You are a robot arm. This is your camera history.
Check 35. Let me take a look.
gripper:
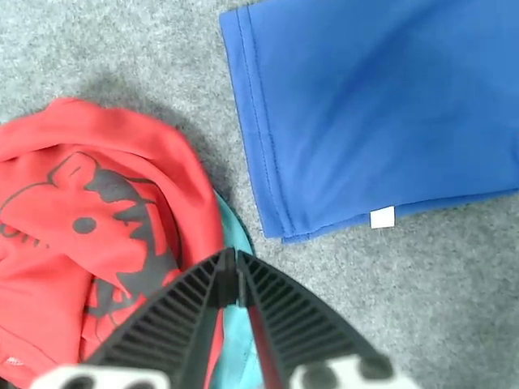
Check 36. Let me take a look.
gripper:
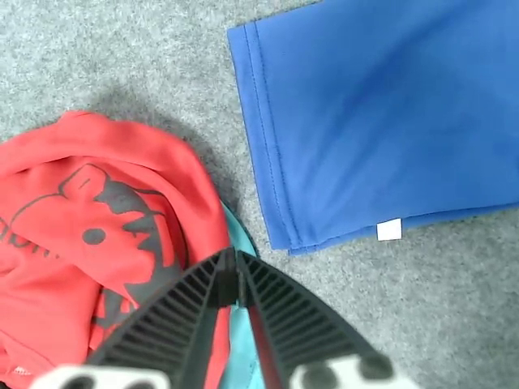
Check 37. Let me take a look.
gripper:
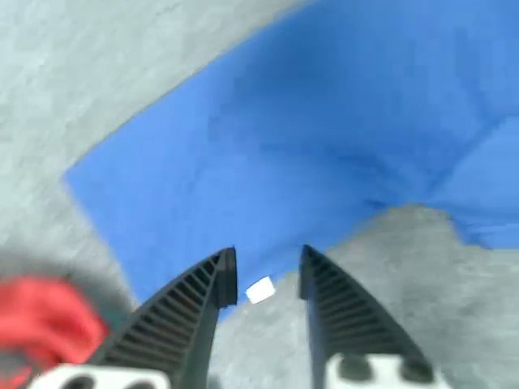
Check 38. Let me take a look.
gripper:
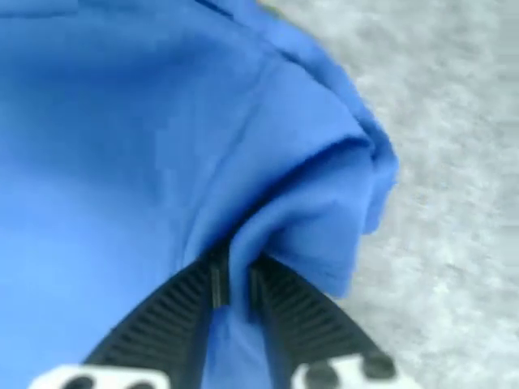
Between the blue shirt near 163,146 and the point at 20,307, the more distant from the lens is the point at 20,307.
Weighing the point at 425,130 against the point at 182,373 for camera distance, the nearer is the point at 182,373.
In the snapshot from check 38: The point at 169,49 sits 11.6 cm from the camera.
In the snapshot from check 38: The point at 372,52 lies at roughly 12.1 cm from the camera.
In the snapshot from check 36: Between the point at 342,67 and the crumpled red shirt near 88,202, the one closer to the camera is the crumpled red shirt near 88,202.
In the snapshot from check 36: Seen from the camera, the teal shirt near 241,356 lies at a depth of 24.9 cm.
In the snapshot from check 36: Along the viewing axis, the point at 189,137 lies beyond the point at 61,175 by 4.1 cm.
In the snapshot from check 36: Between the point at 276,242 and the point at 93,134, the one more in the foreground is the point at 93,134.
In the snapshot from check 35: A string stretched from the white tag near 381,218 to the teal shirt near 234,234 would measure 9.5 cm.
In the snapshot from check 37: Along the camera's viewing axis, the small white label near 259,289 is 25.2 cm out.
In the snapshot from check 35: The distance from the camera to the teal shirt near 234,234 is 24.1 cm.
